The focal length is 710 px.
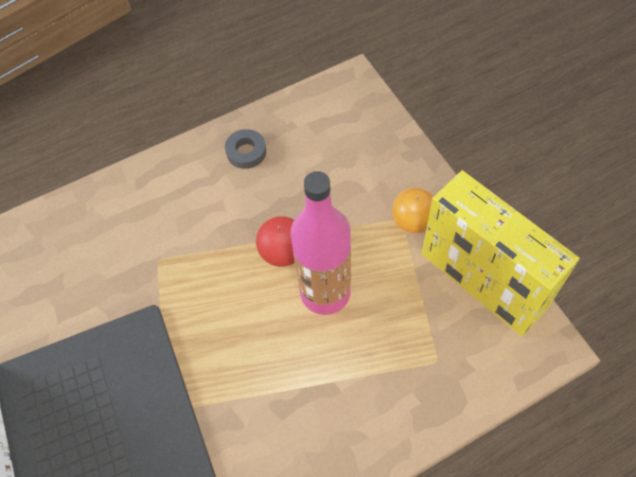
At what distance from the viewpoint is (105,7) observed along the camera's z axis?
2.473 meters

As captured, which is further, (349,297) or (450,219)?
(349,297)

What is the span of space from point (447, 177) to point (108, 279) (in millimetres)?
555

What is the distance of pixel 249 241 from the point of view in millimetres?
1103

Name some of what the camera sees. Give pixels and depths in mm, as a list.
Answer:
- bottle [322,249]: 867 mm
- box [495,253]: 906 mm

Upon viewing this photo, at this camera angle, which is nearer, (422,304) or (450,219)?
(450,219)

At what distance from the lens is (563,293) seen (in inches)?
78.10

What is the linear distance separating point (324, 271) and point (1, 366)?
48.5cm

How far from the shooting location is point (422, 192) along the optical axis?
41.73 inches

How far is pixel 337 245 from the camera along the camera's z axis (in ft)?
2.858

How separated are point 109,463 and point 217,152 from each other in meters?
0.513

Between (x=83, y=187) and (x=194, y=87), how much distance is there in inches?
51.20

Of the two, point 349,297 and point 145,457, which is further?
point 349,297

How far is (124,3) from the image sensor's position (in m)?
2.514

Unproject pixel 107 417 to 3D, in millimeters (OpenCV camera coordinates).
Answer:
(-285, 243, 969)

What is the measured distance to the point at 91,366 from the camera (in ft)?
3.294

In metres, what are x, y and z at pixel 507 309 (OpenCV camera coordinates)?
(0.267, 0.099, 0.986)

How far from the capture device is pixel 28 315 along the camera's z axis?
3.477 ft
